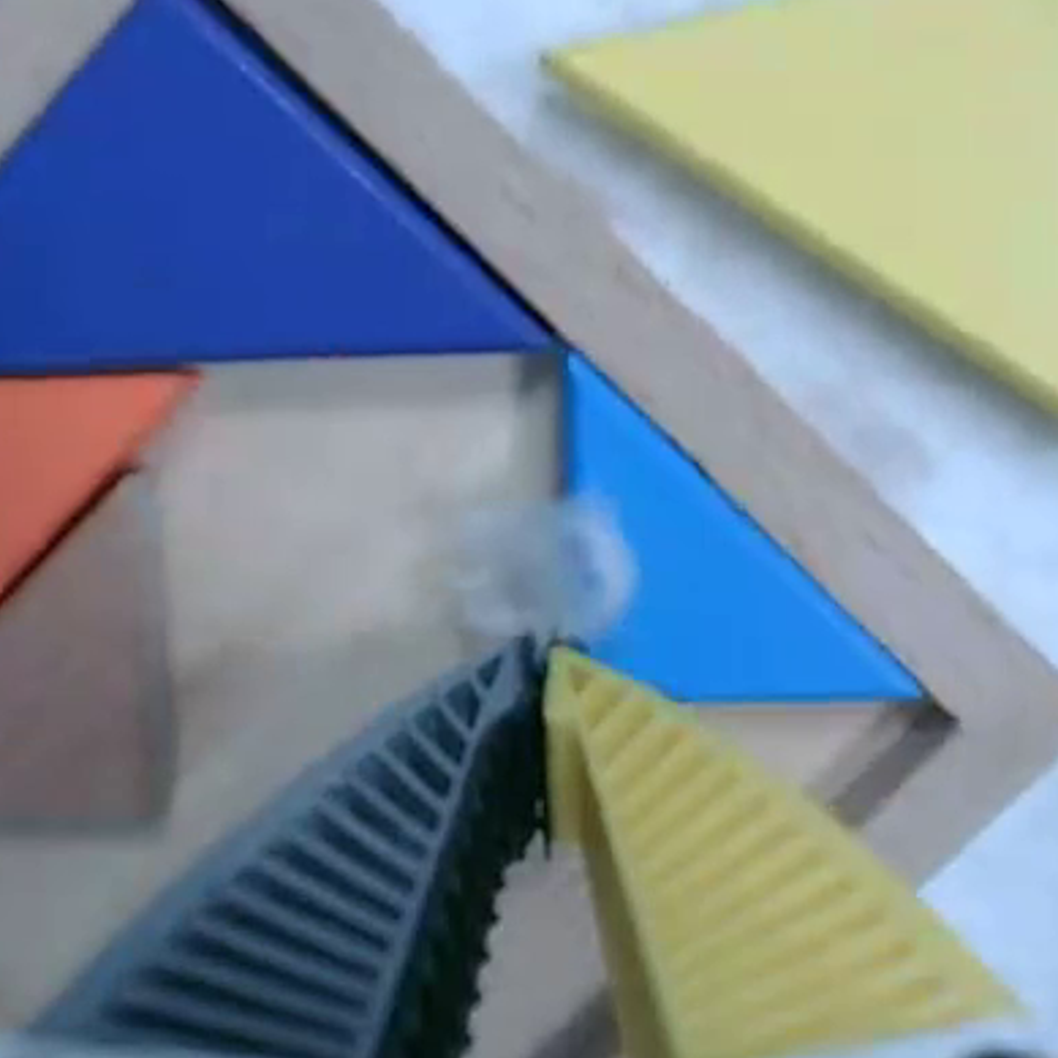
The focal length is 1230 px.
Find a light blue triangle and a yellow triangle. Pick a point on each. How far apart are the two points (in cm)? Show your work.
Light blue triangle: pixel (694, 558), depth ≈ 11.7 cm
Yellow triangle: pixel (1048, 167), depth ≈ 11.3 cm
Difference across the image ≈ 4.8 cm
Depth difference = 11.7 − 11.3 = 0.4 cm
Total distance = √(difference across the image² + depth difference²) = √(4.8² + 0.4²) = 4.8 cm
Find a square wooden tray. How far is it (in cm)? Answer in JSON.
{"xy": [398, 82], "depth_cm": 10.9}
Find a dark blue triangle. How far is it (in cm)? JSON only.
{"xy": [191, 205], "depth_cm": 11.1}
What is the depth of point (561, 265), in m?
0.112
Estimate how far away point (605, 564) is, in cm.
11.6
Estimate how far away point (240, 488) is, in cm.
12.7
